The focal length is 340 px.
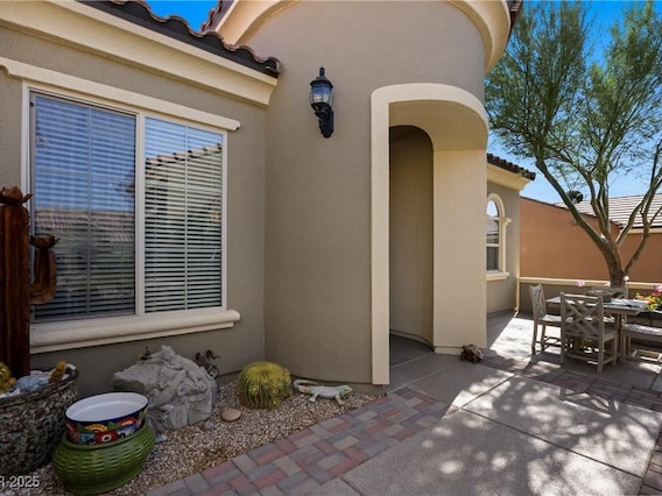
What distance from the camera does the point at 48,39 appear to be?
3.75 m

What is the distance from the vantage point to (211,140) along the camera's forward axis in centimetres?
486

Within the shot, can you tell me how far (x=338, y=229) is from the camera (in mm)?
4656

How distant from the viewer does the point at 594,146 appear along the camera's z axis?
758 centimetres

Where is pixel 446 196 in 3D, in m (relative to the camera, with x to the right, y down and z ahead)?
(2.18, -0.97, 6.28)

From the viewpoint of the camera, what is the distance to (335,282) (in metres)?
4.68

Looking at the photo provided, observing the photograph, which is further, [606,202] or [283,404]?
[606,202]

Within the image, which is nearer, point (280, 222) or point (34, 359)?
point (34, 359)

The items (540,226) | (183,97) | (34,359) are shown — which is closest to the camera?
(34,359)

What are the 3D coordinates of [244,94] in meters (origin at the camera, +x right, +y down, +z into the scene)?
(-1.25, -2.22, 5.01)

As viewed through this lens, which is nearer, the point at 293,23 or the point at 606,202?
the point at 293,23

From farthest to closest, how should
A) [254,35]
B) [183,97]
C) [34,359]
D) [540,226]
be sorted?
[540,226]
[254,35]
[183,97]
[34,359]

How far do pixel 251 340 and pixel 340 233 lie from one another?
2.12 m

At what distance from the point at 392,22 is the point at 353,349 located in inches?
176

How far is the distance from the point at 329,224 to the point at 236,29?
4.10 m

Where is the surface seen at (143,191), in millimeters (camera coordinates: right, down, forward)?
(-2294, -696, 4323)

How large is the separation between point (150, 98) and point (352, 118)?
8.31 ft

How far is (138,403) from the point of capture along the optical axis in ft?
10.7

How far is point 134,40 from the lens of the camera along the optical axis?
412 centimetres

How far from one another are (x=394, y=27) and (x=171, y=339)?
200 inches

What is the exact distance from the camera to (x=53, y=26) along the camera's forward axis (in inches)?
146

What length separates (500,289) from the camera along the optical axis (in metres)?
9.85

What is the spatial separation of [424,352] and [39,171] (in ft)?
20.0
